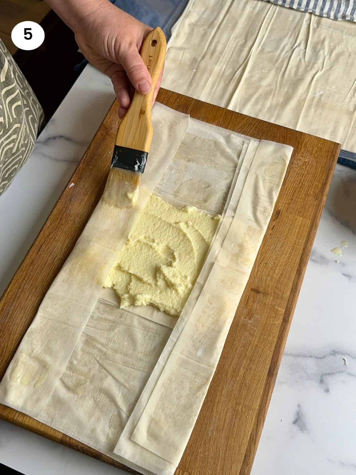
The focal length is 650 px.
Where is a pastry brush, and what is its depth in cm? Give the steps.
Location: (135, 131)
Edge pixels: (118, 205), (159, 29)
Apparent size = sqrt((159 - 118)**2 + (205 - 29)**2) = 181 px
True size ~ 20.5 cm
Distance = focal length * true size / apparent size = 650 * 20.5 / 181 = 73.6 cm
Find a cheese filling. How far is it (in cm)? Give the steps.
Location: (163, 256)
Edge pixels: (124, 307), (194, 207)
Apparent size = sqrt((194 - 124)**2 + (307 - 207)**2) = 122 px
True size ~ 13.6 cm
Distance = focal length * true size / apparent size = 650 * 13.6 / 122 = 72.5 cm
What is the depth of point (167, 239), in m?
0.738
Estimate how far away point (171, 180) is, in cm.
78.4
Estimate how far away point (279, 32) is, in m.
0.981
